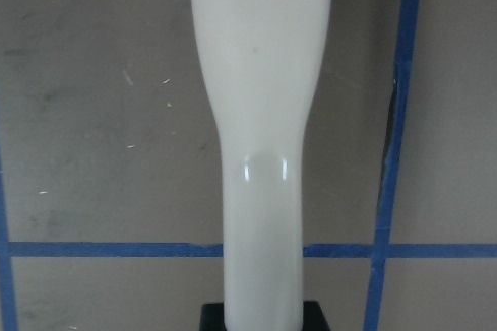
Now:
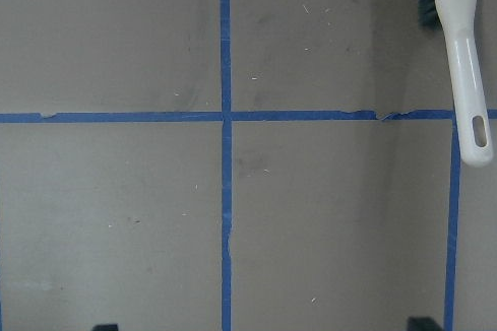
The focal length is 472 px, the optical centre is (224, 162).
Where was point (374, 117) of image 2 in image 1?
hidden
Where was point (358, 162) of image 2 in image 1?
hidden
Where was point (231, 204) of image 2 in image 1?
out of view
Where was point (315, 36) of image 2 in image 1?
[144, 125]
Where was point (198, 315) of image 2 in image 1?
out of view
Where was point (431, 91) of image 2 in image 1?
[337, 217]
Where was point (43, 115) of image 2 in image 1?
out of view
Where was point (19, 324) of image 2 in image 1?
out of view
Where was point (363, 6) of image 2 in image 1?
hidden
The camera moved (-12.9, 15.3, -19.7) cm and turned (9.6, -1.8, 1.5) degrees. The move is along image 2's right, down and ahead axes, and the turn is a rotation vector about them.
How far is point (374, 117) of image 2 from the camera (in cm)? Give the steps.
Same point in image 1: hidden, so can't triangulate
Depth ≈ 48.1 cm
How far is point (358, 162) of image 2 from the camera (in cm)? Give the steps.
Same point in image 1: hidden, so can't triangulate
Depth ≈ 48.6 cm
